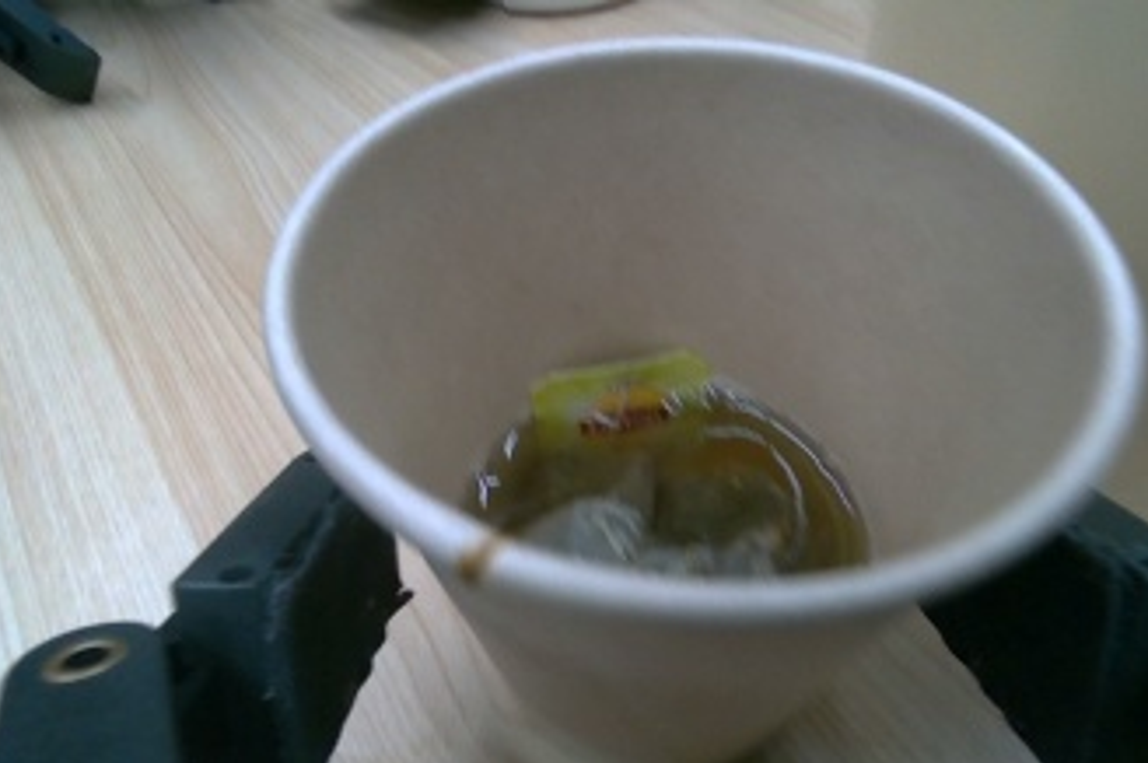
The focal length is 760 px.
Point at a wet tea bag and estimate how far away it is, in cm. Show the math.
Location: (670, 481)
Edge pixels: (493, 456), (832, 470)
Apparent size = √((832 − 493)² + (470 − 456)²) = 339 px
Actual size ≈ 4.5 cm
Depth = focal length × actual size ÷ apparent size = 760 × 4.5 ÷ 339 = 10.1 cm
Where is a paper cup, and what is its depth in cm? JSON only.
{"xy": [705, 383], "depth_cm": 10.4}
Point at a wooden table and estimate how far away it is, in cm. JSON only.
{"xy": [1, 351], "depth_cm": 17.9}
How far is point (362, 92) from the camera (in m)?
0.250
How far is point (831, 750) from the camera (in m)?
0.117
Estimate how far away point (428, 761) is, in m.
0.118
